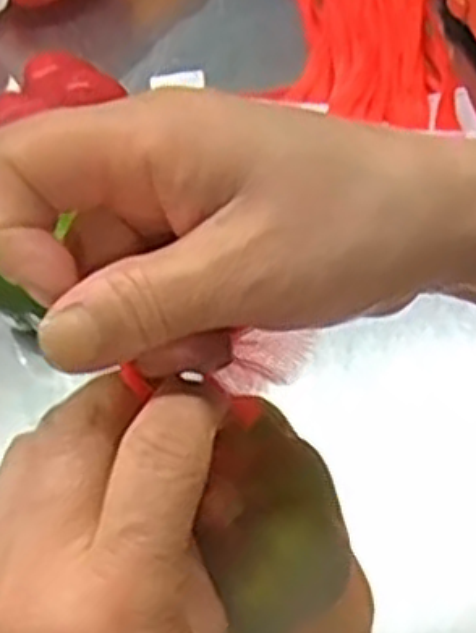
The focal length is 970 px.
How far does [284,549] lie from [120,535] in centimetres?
8.5

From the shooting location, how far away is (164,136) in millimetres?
239

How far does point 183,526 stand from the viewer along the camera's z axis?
0.231 m

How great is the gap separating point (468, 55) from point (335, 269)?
57.1 cm

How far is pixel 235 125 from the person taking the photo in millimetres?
240

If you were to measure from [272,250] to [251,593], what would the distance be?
4.36 inches

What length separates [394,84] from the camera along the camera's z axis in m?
0.717

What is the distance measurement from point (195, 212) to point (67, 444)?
0.066 metres

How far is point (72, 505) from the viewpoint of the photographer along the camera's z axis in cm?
24.0

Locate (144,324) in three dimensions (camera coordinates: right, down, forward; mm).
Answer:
(-22, 2, 241)

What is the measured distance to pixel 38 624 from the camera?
0.229 m

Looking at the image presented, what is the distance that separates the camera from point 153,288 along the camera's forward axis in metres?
0.240

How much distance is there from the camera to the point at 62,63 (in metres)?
0.658

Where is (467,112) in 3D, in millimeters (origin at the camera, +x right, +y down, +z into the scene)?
(168, -148, 707)

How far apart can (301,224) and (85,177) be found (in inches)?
2.15

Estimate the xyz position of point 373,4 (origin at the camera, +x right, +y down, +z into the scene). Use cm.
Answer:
(10.6, -24.1, 76.2)

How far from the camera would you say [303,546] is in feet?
0.986

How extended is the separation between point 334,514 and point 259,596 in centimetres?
4.2
